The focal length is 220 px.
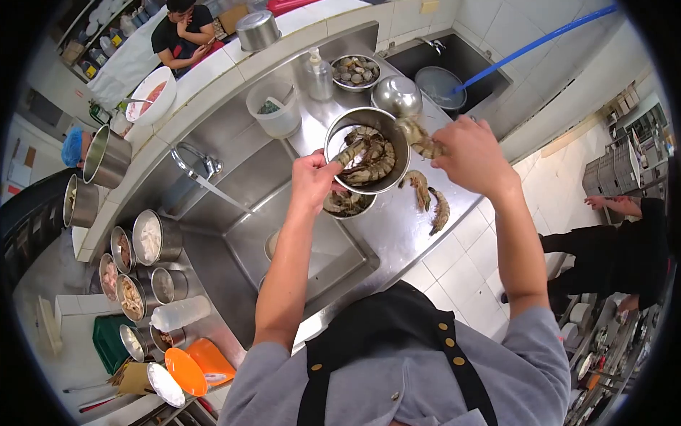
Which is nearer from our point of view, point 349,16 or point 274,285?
point 274,285

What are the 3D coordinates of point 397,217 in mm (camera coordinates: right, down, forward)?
(161, 12, 615)

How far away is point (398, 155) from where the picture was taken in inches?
17.49

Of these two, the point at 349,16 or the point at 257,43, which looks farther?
the point at 349,16

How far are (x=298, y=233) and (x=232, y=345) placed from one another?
0.518 m

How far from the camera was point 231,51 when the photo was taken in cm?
46.3

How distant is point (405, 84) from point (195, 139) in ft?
2.288

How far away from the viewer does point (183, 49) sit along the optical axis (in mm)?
903

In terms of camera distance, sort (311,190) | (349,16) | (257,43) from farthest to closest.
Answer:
(349,16) → (257,43) → (311,190)

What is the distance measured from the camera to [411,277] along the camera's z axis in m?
1.334

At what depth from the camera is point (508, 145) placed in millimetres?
891

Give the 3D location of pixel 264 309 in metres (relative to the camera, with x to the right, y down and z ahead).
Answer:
(-0.128, 0.163, 0.337)

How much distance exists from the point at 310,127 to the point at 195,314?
0.680 metres

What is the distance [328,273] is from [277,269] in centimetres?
61.1

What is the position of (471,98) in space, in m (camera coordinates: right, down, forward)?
(0.693, -0.604, 0.917)

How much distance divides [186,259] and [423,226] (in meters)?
0.763

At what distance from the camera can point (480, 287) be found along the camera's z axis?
1.379 metres

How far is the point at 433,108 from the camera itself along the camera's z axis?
2.187 ft

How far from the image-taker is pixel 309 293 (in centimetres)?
90.5

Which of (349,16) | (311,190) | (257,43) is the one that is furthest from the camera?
(349,16)

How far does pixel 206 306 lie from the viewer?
0.549 meters

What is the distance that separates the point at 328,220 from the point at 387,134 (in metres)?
0.623

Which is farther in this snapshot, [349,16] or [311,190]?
[349,16]
